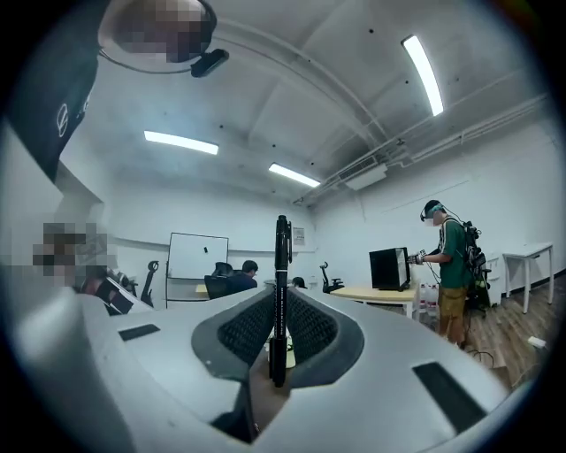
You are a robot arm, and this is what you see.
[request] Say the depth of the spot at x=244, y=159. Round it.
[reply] Roughly 2.9 metres.
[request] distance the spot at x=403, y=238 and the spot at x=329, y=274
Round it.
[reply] Roughly 2.2 metres.
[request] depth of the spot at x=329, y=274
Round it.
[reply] That's 3.7 metres.
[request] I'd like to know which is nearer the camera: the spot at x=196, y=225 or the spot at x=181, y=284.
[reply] The spot at x=181, y=284 is nearer.
